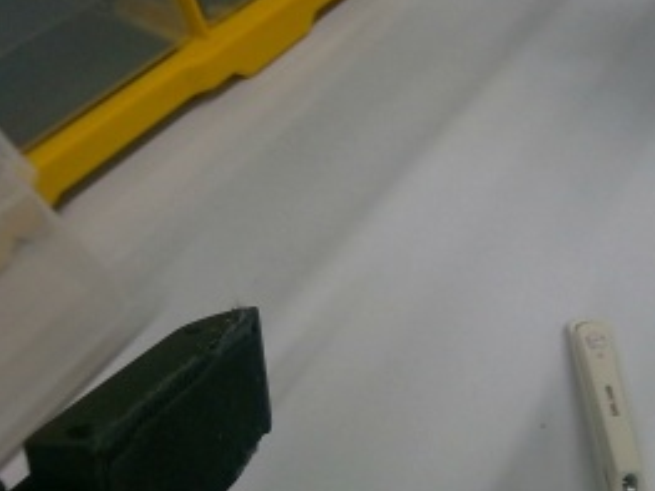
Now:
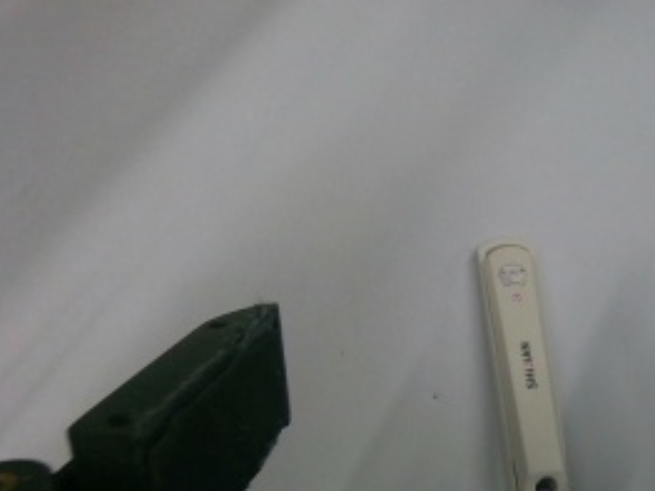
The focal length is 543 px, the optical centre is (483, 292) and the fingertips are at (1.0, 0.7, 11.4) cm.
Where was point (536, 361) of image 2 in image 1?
[617, 399]
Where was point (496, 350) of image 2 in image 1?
[587, 391]
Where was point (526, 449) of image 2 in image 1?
[614, 455]
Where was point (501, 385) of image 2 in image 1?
[591, 415]
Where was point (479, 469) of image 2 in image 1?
[577, 477]
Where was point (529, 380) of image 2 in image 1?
[613, 410]
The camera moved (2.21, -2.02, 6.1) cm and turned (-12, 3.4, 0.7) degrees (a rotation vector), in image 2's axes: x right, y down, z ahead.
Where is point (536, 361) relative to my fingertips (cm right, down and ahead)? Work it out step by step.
In image 1: (617, 399)
Lens distortion: small
Corrected for the turn = (617, 399) rotated by (12, -3.4, -0.7) degrees = (582, 282)
Shift in y = 282 - 361 = -79 px
Pixels from centre = 282 - 292 = -10 px
Depth = (focal length * move down - pixels from centre * move ahead) / shift = (543 * (-2.02) - (-10) * 6.1) / (-79) = (-1096.86 - (-61)) / (-79) = -1035.86 / (-79) = 13.1 cm
Right of the camera = (x - centre x) * depth / focal length = (536 - 483) * 13.1 / 543 = 1.3 cm
Down from the camera = (y - centre y) * depth / focal length = (361 - 292) * 13.1 / 543 = 1.7 cm
From the fingertips = (right, down, depth) - fingertips = (1.3, 1.7, 13.1) - (1.0, 0.7, 11.4) = (0.3, 1.0, 1.7) cm
If I closed now, would that point be between the fingertips? maybe
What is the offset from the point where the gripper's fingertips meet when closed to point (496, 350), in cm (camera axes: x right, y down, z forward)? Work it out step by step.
In image 1: (587, 391)
Lens distortion: small
Corrected for the turn = (587, 391) rotated by (12, -3.4, -0.7) degrees = (553, 275)
Shift in y = 275 - 350 = -75 px
Pixels from centre = 275 - 292 = -17 px
Depth = (focal length * move down - pixels from centre * move ahead) / shift = (543 * (-2.02) - (-17) * 6.1) / (-75) = (-1096.86 - (-103.7)) / (-75) = -993.16 / (-75) = 13.2 cm
Right of the camera = (x - centre x) * depth / focal length = (496 - 483) * 13.2 / 543 = 0.3 cm
Down from the camera = (y - centre y) * depth / focal length = (350 - 292) * 13.2 / 543 = 1.4 cm
From the fingertips = (right, down, depth) - fingertips = (0.3, 1.4, 13.2) - (1.0, 0.7, 11.4) = (-0.7, 0.7, 1.8) cm
If I closed now, would that point be between the fingertips? no
